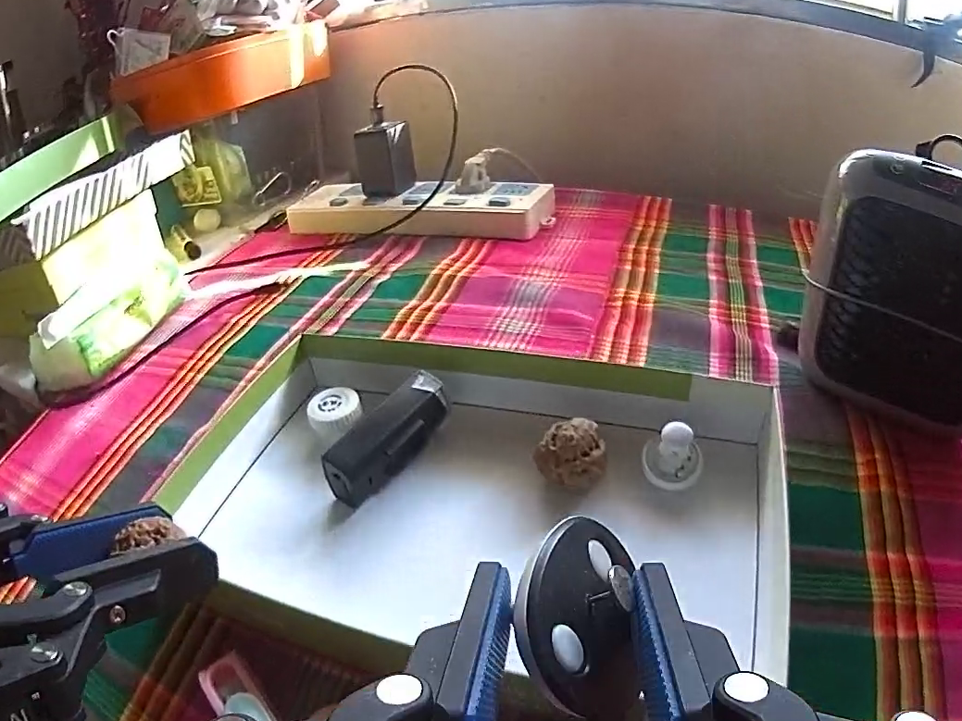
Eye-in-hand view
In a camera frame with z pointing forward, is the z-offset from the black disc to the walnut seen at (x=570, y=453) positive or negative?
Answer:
Positive.
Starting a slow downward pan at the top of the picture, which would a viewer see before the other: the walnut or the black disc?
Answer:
The walnut.
